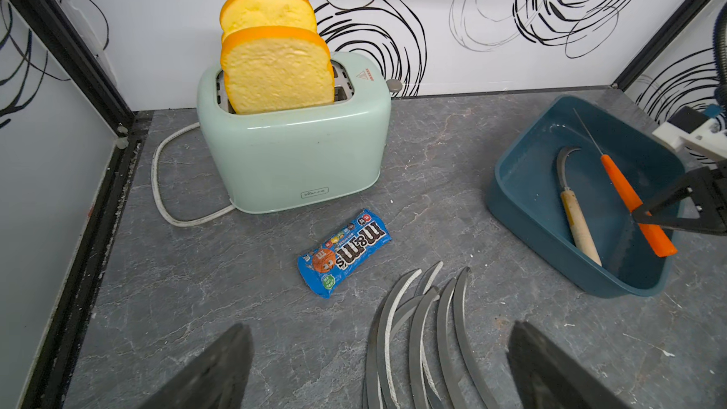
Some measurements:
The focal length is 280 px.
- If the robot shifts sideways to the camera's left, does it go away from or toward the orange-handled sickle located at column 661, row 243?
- away from
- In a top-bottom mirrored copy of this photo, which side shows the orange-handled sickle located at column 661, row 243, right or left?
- right
